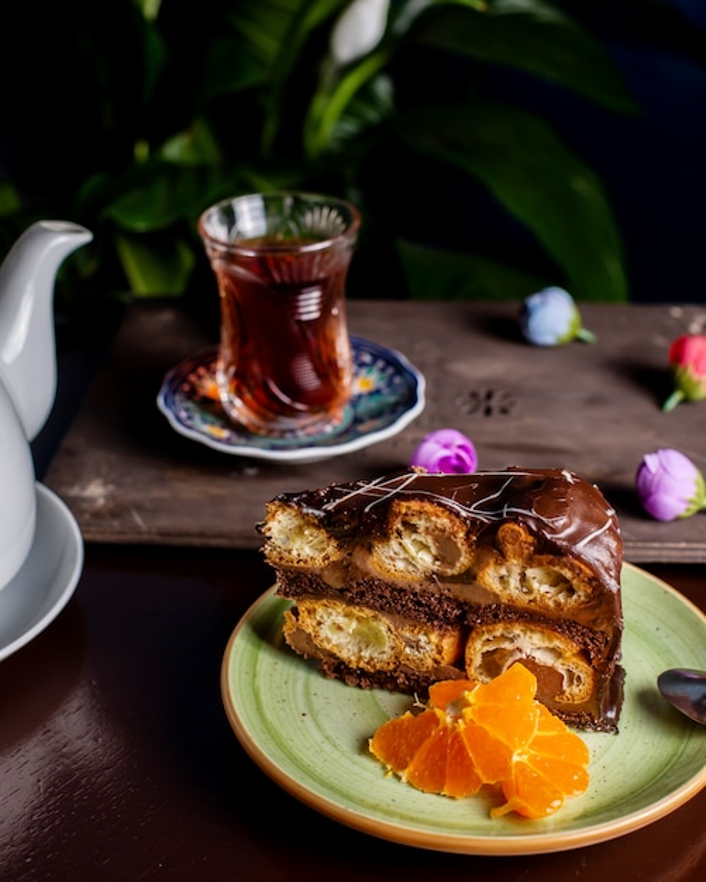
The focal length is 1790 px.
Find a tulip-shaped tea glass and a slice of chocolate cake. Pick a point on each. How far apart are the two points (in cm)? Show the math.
Tulip-shaped tea glass: at (283, 309), depth ≈ 72.1 cm
Slice of chocolate cake: at (457, 584), depth ≈ 55.5 cm
Gap across the image ≈ 11.4 cm
Depth gap = 72.1 − 55.5 = 16.6 cm
Total distance = √(gap across the image² + depth gap²) = √(11.4² + 16.6²) = 20.1 cm
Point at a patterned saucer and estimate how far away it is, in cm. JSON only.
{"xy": [360, 427], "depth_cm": 73.0}
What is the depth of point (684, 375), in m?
0.755
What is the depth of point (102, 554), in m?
0.668
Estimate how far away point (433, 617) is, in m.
0.564
